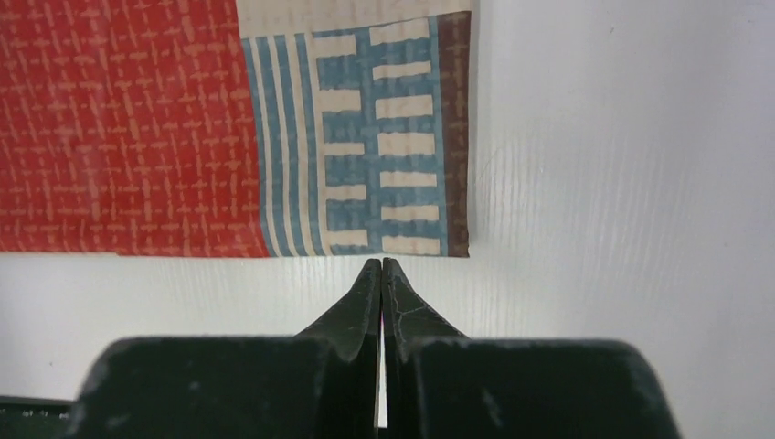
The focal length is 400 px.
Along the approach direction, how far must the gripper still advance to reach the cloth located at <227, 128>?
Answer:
The cloth located at <227, 128> is 4.3 inches ahead.
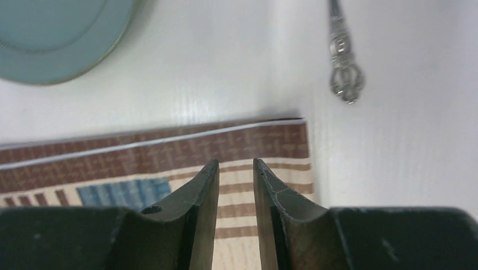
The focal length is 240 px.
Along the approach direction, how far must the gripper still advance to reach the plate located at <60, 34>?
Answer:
The plate located at <60, 34> is 4.6 inches ahead.
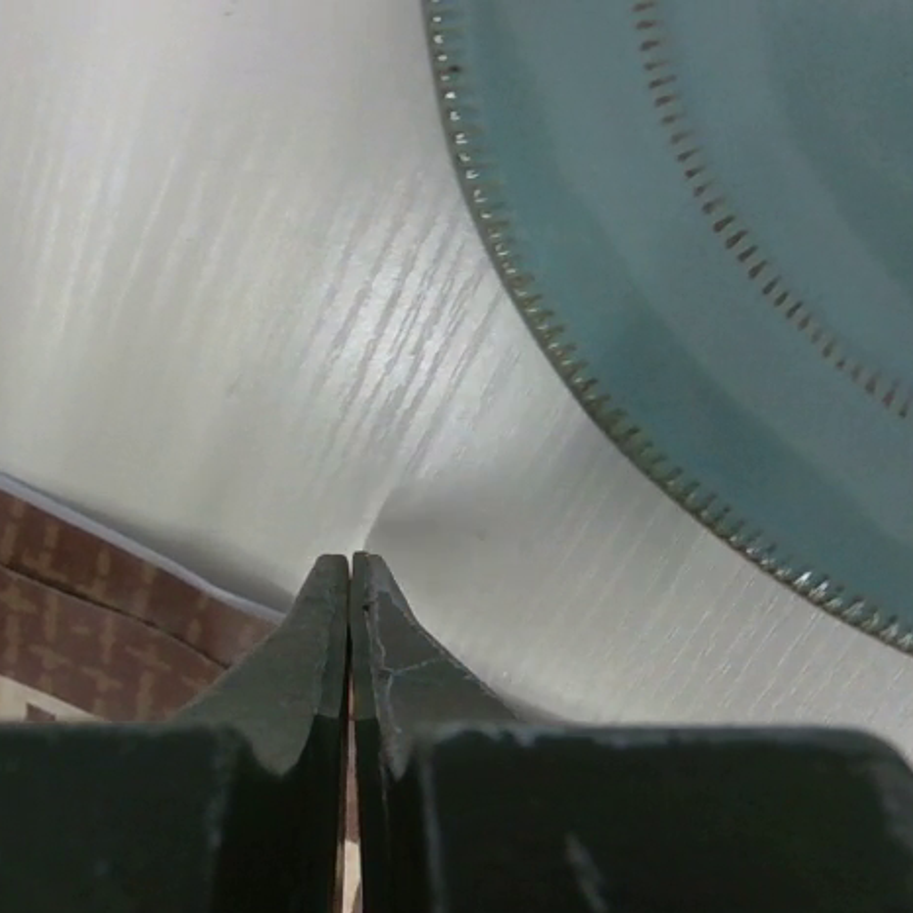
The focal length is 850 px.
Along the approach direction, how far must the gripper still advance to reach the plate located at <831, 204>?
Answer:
The plate located at <831, 204> is 0.8 inches ahead.
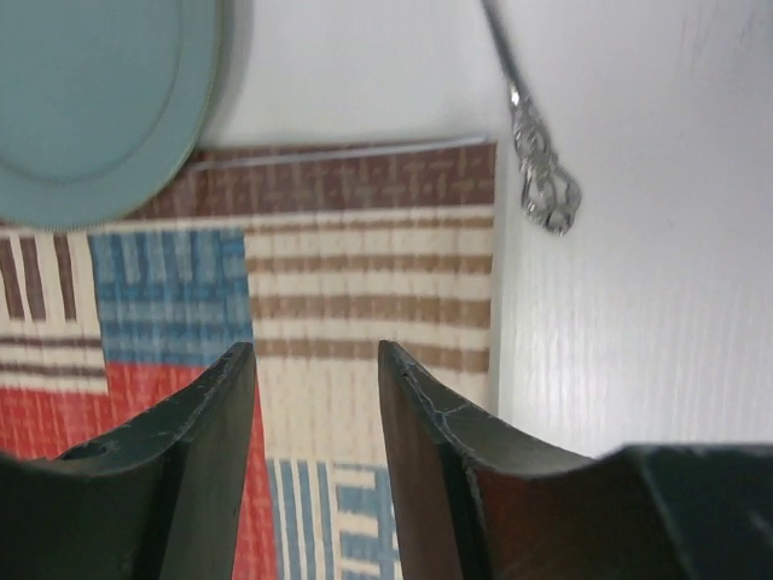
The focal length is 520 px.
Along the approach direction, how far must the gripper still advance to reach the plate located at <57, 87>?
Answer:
The plate located at <57, 87> is 8.0 inches ahead.
